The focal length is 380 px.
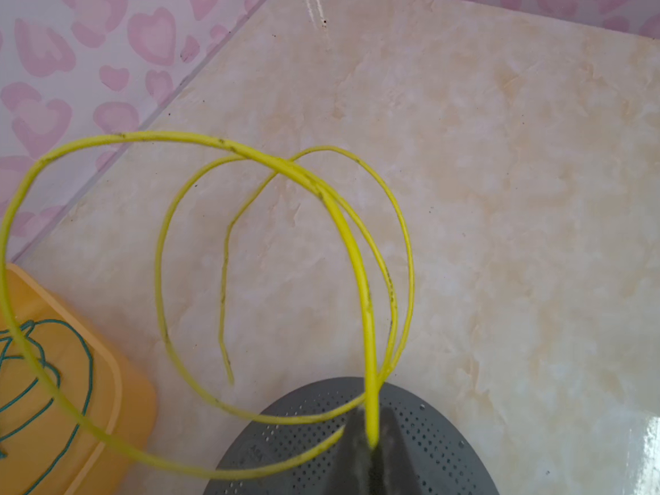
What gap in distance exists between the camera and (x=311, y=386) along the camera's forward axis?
0.918ft

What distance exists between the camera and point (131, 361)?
405 mm

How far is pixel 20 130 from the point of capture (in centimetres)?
47.2

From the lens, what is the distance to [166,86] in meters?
0.584

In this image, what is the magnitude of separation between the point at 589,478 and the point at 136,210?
0.508 m

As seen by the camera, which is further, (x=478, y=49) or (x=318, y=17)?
(x=318, y=17)

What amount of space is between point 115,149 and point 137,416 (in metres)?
0.371

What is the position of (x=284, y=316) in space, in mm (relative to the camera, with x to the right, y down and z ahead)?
(-41, 60, 380)

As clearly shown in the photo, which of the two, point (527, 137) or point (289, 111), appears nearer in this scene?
point (527, 137)

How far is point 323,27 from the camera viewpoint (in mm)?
546

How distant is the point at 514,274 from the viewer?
0.336m

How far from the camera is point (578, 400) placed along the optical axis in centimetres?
28.7

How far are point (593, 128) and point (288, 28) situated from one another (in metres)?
0.439

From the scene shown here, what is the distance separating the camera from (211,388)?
1.217 feet

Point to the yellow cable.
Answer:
[369,342]

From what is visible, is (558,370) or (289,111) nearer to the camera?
(558,370)

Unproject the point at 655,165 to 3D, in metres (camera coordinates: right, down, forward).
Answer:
(0.319, -0.075, 0.337)

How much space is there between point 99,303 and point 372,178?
31.7cm
